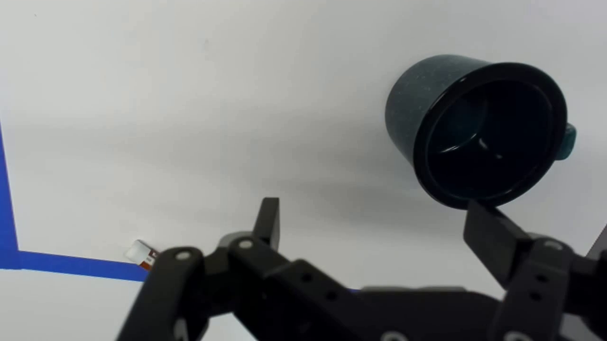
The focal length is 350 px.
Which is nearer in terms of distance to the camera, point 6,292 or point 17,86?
point 17,86

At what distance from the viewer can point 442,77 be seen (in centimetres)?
22.3

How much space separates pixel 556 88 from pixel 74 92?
1.139ft

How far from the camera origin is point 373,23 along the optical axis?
10.66 inches

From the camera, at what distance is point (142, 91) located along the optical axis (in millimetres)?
285

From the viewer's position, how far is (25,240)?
345mm

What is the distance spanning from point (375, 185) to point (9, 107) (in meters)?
0.322

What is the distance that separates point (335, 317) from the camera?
7.7 cm

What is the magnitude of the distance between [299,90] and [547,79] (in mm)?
171

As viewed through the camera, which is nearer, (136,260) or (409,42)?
(409,42)

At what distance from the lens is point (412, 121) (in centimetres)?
22.6

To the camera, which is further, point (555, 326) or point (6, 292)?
point (6, 292)

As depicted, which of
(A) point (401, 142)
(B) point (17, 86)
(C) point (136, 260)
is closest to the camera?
(A) point (401, 142)

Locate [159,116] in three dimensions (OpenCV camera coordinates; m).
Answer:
(-0.124, -0.047, 0.295)

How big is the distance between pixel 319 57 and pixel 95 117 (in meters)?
0.194

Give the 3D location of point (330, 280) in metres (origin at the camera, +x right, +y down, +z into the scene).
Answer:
(0.006, 0.029, 0.092)

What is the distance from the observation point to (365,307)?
78mm

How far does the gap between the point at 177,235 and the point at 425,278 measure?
0.277 metres

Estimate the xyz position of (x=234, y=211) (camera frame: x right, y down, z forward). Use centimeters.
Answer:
(-7.0, 4.0, 34.4)

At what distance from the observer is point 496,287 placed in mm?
409

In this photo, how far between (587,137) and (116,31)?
41.8 cm

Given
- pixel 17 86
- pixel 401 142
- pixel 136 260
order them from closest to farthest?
pixel 401 142 → pixel 17 86 → pixel 136 260

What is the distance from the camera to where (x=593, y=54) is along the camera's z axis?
0.291 metres
